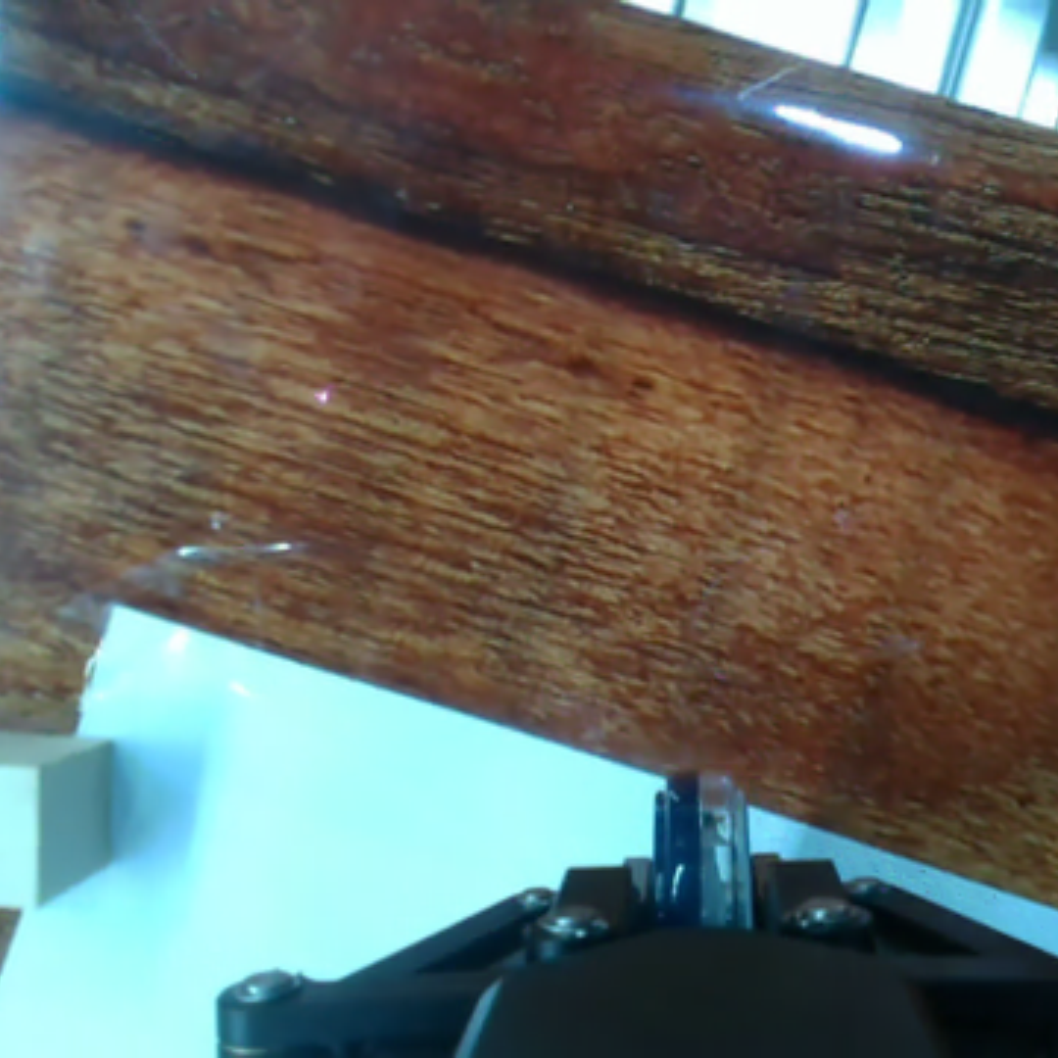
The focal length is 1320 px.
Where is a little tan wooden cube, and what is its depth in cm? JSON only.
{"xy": [4, 827], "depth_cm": 27.3}
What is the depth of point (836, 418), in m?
0.291
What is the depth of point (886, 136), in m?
0.288
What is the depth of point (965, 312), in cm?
28.9
